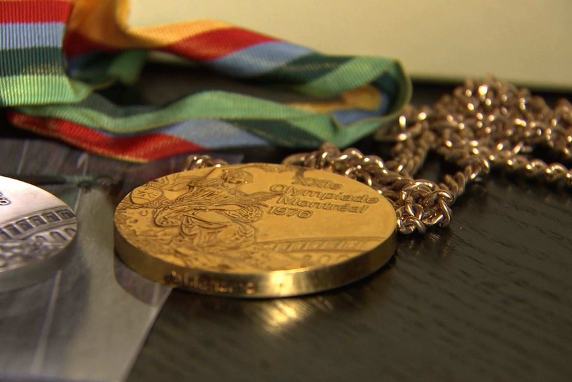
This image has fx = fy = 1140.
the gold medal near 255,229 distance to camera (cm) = 24.7
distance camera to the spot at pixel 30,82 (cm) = 30.3
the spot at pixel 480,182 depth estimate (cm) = 30.4
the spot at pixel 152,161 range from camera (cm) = 30.9
